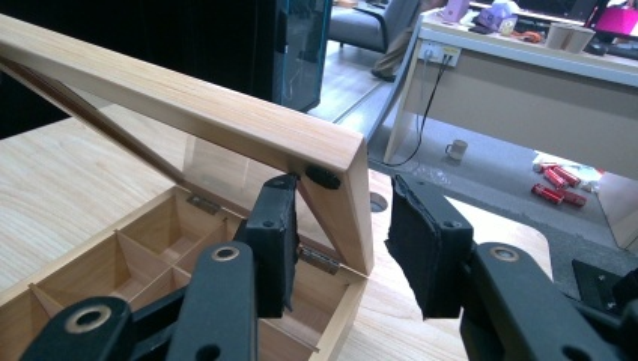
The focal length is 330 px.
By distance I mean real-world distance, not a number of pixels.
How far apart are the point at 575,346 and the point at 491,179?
205.7 cm

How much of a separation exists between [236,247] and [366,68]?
3419 mm

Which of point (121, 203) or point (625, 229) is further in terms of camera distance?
point (625, 229)

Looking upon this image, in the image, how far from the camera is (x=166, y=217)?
0.35m

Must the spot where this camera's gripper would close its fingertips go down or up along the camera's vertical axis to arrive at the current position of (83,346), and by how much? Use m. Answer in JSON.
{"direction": "down", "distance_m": 0.018}

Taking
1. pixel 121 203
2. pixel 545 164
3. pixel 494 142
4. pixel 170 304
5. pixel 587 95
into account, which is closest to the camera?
pixel 170 304

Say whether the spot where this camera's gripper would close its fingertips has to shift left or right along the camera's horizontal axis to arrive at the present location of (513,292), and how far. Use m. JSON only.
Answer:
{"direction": "right", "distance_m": 0.024}

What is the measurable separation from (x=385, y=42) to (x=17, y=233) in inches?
123.87

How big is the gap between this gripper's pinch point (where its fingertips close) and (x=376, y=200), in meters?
0.40

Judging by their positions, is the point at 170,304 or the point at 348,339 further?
the point at 348,339

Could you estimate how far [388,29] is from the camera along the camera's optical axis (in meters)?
3.00

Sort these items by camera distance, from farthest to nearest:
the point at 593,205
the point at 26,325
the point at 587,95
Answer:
the point at 593,205 → the point at 587,95 → the point at 26,325

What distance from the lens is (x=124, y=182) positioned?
1.522 ft

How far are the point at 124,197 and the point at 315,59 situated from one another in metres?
1.80

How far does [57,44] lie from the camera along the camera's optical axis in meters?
0.14

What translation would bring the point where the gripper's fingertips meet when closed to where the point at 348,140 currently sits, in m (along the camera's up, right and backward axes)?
(0.018, 0.000, 0.017)

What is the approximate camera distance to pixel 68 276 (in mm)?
269

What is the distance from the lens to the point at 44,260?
34.8cm

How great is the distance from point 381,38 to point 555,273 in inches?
94.98

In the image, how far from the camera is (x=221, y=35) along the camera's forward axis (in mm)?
1454

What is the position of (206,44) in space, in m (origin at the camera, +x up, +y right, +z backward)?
(0.627, -0.513, -1.502)

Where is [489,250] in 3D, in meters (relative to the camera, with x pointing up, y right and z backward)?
(-0.015, 0.036, -0.068)

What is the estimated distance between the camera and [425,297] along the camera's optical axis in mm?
78

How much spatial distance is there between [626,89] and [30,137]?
1.83 m

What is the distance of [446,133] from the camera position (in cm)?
229.3

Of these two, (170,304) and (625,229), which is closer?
(170,304)

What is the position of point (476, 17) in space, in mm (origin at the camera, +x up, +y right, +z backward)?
(756, 733, -1506)
